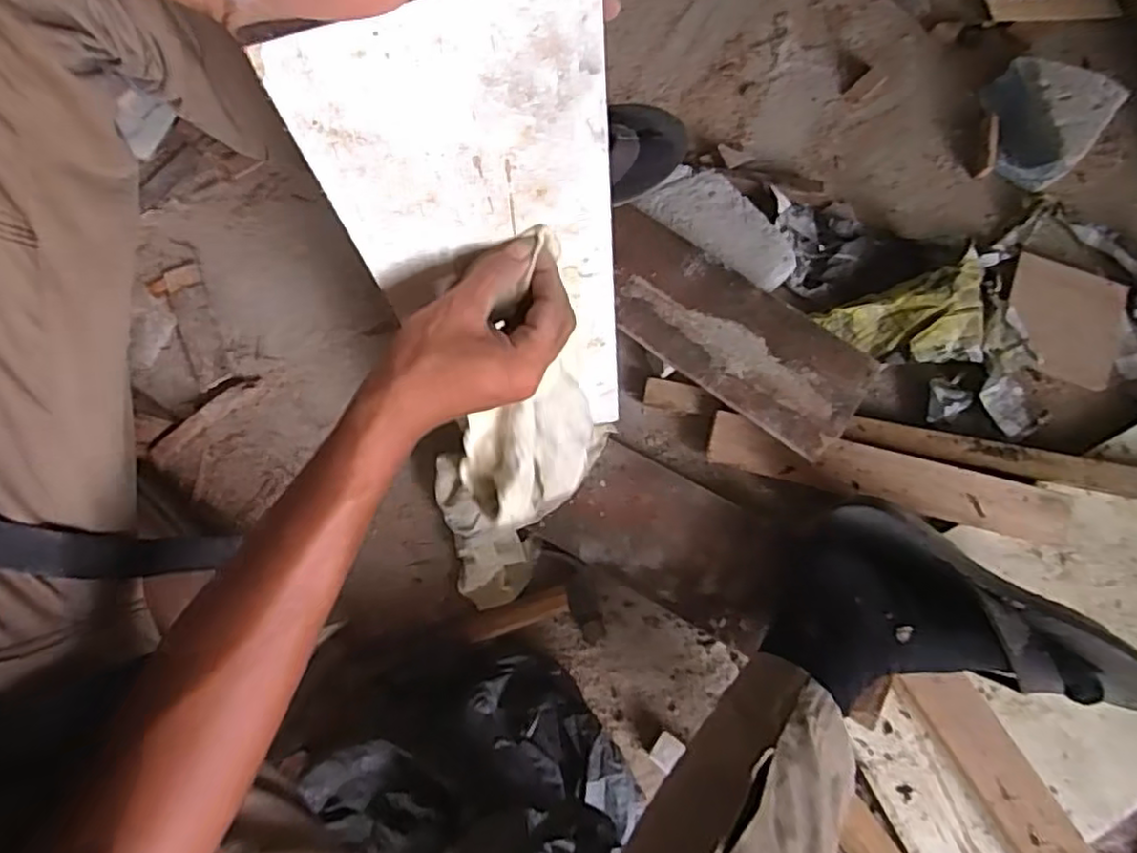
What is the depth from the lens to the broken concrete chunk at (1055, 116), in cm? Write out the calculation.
Edge pixels: (1098, 71), (1014, 186)
Actual size across the line of sight: about 16.4 cm
Apparent size = sqrt((1098 - 1014)^2 + (186 - 71)^2) = 142 px
Focal length: about 670 px
Distance from the camera = focal length * actual size / apparent size = 670 * 16.4 / 142 = 77.4 cm
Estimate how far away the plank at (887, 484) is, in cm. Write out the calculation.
Edge pixels: (711, 433), (1071, 526)
Actual size across the line of sight: about 37.1 cm
Apparent size = sqrt((1071 - 711)^2 + (526 - 433)^2) = 372 px
Distance from the camera = focal length * actual size / apparent size = 670 * 37.1 / 372 = 66.8 cm
